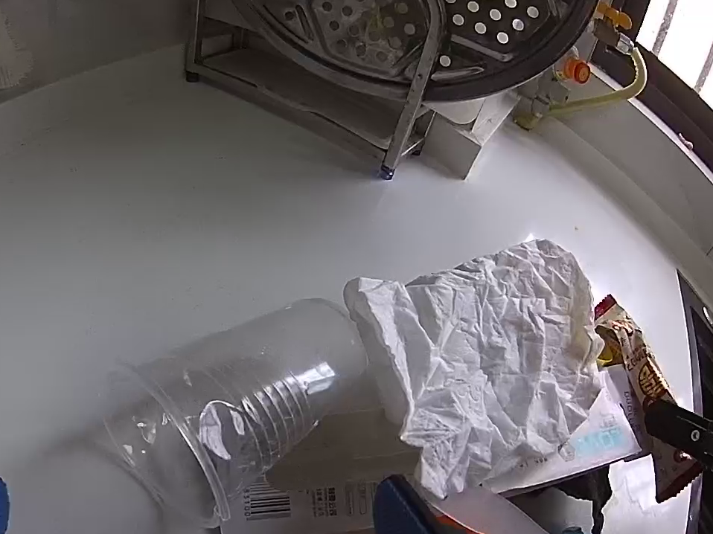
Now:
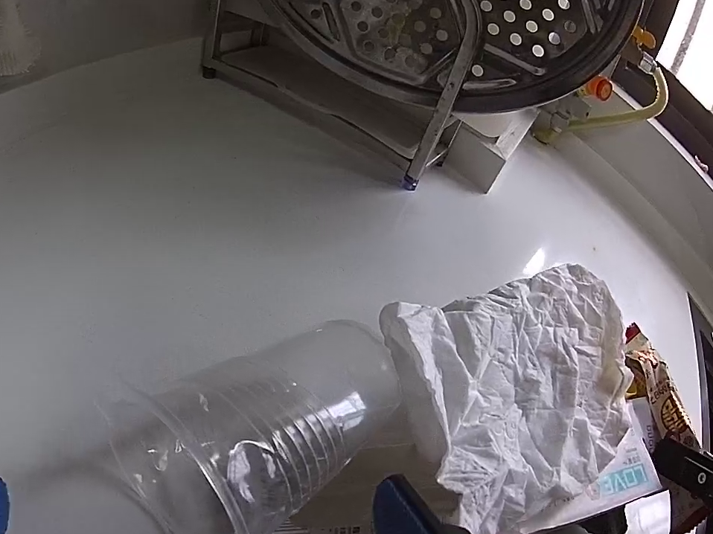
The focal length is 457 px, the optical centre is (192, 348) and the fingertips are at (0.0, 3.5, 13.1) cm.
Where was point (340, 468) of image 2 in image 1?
[308, 429]
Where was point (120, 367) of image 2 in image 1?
[112, 350]
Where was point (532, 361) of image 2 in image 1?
[497, 330]
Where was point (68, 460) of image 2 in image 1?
[65, 438]
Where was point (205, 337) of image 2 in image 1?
[191, 322]
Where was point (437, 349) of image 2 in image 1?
[399, 319]
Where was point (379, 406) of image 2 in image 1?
[346, 374]
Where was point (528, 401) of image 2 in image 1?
[493, 367]
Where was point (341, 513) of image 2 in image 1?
[316, 474]
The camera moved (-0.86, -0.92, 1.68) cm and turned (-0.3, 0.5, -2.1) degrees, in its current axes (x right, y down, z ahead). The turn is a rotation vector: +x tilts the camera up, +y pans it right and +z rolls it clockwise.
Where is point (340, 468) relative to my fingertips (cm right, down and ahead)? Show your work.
Same point in image 1: (308, 429)
Lens distortion: too large to triangulate
Depth ≈ 14.1 cm
Right of the camera ≈ 4.9 cm
Down from the camera ≈ 3.9 cm
Offset = (right, down, depth) − fingertips = (4.9, 3.9, 14.1) − (0.0, 3.5, 13.1) = (4.9, 0.4, 1.0) cm
Between the fingers? maybe
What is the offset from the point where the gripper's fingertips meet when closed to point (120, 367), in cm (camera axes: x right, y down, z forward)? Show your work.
Same point in image 1: (112, 350)
Lens distortion: small
Without the rotation = (112, 350) rotated by (0.3, -0.5, 2.1) degrees = (108, 345)
Disparity in y = 345 − 367 = -22 px
Pixels from centre = 345 − 348 = -3 px
Depth = (focal length × move down − pixels from centre × move ahead) ÷ disparity = (457 × (-0.92) − (-3) × 1.68) ÷ (-22) = (-420.44 − (-5.04)) ÷ (-22) = -415.4 ÷ (-22) = 18.9 cm
Right of the camera = (x − centre x) × depth ÷ focal length = (120 − 192) × 18.9 ÷ 457 = -3.0 cm
Down from the camera = (y − centre y) × depth ÷ focal length = (367 − 348) × 18.9 ÷ 457 = 0.8 cm
Offset = (right, down, depth) − fingertips = (-3.0, 0.8, 18.9) − (0.0, 3.5, 13.1) = (-3.0, -2.7, 5.8) cm
Between the fingers? no
